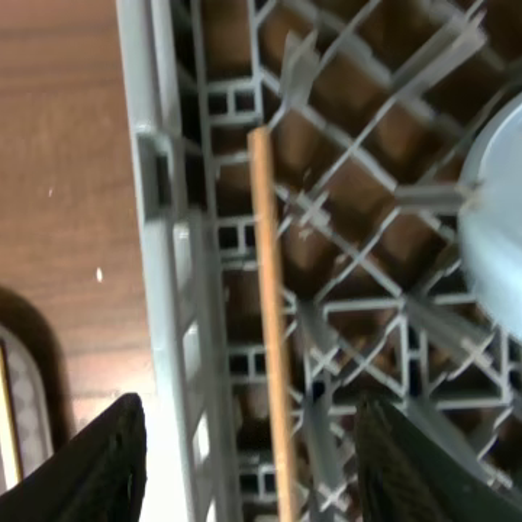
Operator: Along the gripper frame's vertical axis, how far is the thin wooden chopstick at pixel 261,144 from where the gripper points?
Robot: Move the gripper 1.1 in up.
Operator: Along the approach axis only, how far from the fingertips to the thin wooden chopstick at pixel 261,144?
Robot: It's 5.8 in.
